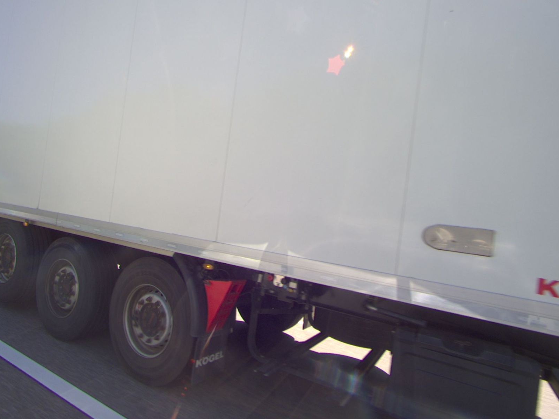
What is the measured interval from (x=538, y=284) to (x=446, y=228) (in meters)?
0.44

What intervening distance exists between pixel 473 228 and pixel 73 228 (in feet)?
10.9

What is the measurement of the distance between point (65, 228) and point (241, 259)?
2.09 metres

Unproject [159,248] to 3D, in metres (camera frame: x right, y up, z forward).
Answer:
(-0.96, -0.30, 2.68)

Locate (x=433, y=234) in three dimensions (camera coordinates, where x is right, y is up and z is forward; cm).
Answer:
(79, -13, 183)

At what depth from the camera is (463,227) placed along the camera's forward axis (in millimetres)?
1781

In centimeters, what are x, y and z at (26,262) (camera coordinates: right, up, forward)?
(-292, -59, 379)

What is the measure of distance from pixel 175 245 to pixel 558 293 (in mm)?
2289

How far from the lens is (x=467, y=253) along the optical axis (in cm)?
176

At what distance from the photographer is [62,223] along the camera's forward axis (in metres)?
3.34

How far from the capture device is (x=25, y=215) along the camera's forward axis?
12.1 ft

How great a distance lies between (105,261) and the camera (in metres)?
3.30

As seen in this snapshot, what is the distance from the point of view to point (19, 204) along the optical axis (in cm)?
367

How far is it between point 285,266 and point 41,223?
2.94 m

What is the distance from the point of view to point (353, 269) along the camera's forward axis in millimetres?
1992

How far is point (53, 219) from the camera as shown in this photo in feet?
11.2

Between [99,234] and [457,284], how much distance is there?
2.82m

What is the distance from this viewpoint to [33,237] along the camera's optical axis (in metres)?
3.80
